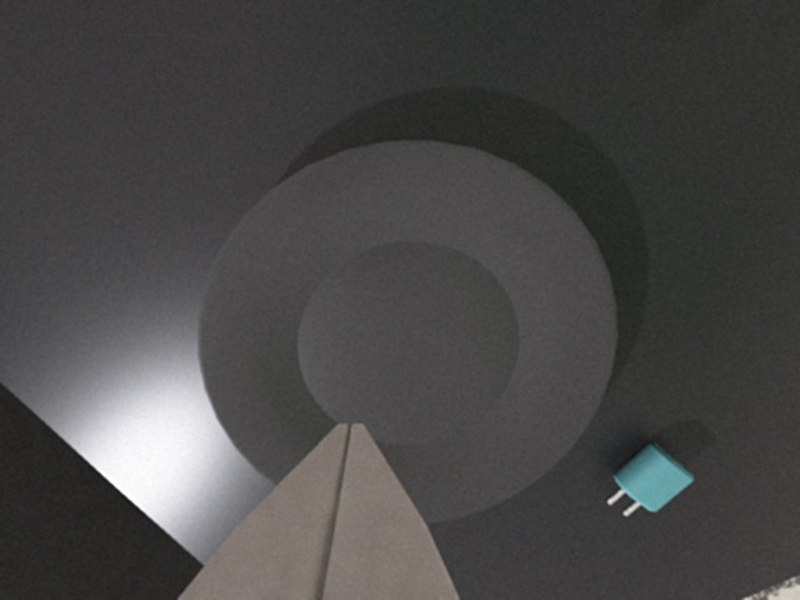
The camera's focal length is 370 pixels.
**Say whether the arm needs to shift left or right to align with the plug at column 650, row 479.**
right

**How far ahead along the tool axis is the plate at column 411, row 321 from the TCP (centimetres)?**
about 11.9cm

**fingertips—pixel column 258, row 169 distance (centimetres)?**
about 16.0cm

